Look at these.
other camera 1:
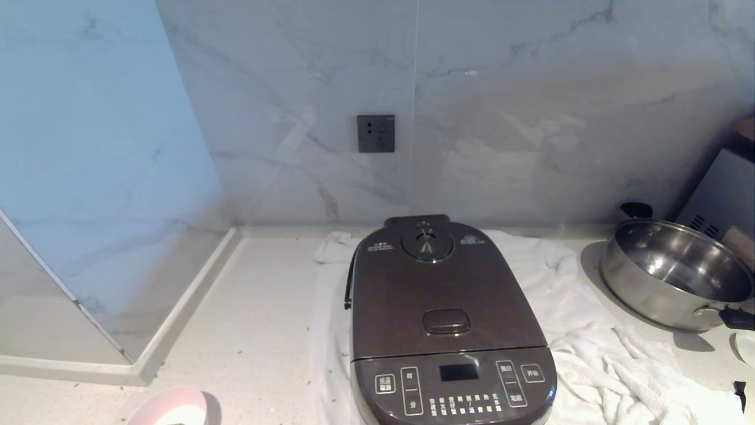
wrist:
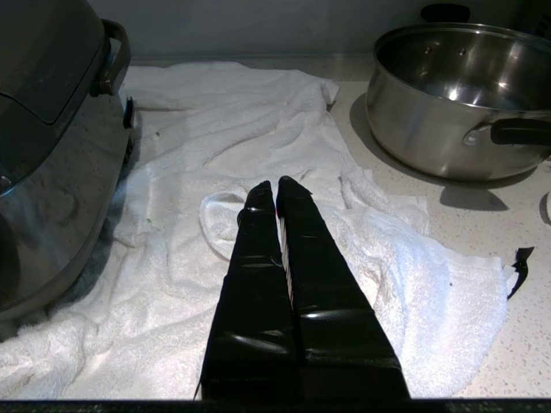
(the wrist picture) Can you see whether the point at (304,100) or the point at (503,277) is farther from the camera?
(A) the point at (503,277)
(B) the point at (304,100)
(B) the point at (304,100)
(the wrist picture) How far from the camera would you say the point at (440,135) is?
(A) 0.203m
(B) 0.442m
(B) 0.442m
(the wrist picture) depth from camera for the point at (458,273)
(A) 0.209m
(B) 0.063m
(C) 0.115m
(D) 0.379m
(D) 0.379m
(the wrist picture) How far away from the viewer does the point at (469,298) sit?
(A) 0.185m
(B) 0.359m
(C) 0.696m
(B) 0.359m
